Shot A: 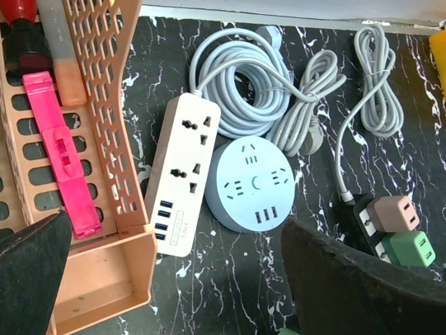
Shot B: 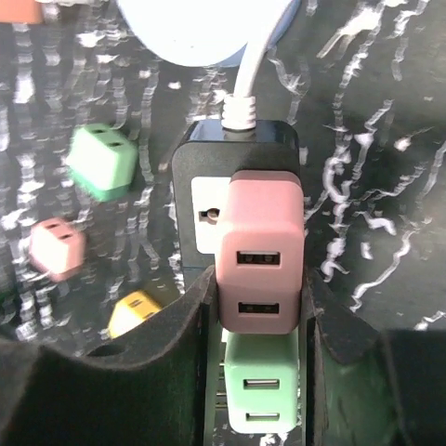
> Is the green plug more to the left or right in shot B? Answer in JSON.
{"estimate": "left"}
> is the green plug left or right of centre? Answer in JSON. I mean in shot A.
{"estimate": "right"}
